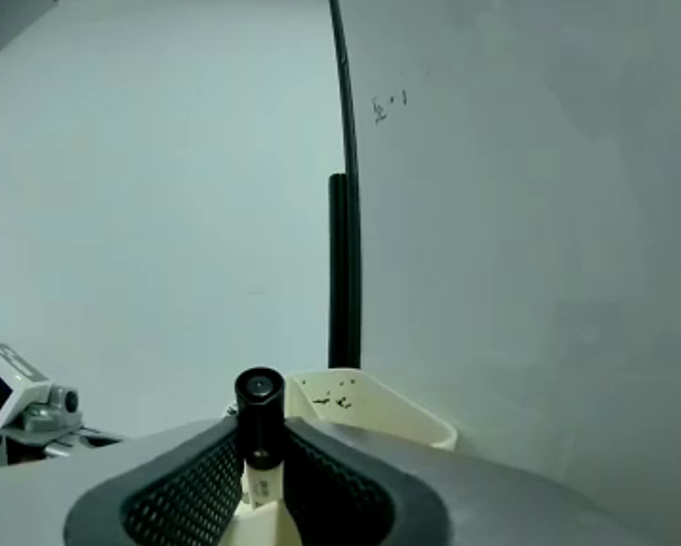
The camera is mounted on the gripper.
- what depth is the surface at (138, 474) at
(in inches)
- 2.0 in
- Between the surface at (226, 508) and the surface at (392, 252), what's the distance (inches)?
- 6.5 in
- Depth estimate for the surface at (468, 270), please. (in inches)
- 5.3 in
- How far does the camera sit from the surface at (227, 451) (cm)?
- 8.5 cm
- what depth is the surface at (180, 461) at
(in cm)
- 6.2 cm
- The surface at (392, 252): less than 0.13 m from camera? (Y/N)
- N
